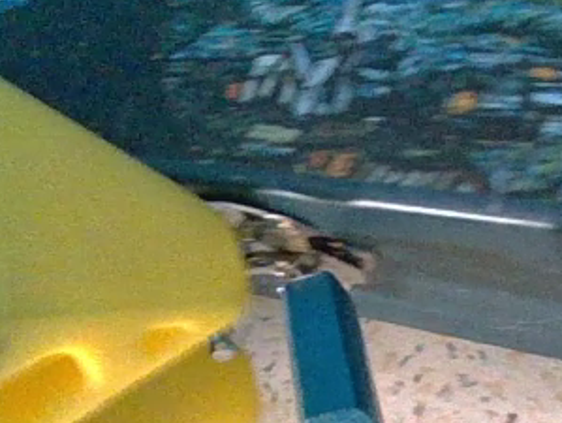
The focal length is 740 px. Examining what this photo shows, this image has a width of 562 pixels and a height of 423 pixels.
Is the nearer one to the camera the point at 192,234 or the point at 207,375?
the point at 192,234

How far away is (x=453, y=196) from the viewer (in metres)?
0.086

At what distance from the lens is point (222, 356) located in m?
0.126

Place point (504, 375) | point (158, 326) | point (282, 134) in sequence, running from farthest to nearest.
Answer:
point (504, 375)
point (282, 134)
point (158, 326)

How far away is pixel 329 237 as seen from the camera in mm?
107

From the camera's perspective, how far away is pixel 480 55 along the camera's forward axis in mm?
93

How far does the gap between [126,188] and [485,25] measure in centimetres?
4.9

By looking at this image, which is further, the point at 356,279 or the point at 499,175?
the point at 356,279

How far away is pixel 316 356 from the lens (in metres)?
0.095

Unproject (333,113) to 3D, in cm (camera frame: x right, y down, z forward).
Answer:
(0.7, -1.3, 10.0)

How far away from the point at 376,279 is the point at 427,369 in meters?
0.047

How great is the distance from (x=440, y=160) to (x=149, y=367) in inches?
1.65

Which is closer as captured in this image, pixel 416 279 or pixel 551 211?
pixel 551 211

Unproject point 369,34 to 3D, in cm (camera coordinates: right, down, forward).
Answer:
(1.2, -2.4, 10.3)

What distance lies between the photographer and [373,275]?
0.117m

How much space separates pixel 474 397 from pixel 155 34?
0.093 meters

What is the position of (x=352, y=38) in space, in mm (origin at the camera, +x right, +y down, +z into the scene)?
(10, -24, 105)

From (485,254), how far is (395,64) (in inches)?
1.09

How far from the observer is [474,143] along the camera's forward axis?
0.088 meters

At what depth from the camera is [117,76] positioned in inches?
5.00

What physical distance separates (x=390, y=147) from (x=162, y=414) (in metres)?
0.060

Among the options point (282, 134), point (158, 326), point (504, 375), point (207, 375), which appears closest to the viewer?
point (158, 326)

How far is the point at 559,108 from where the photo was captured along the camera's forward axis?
0.276 feet
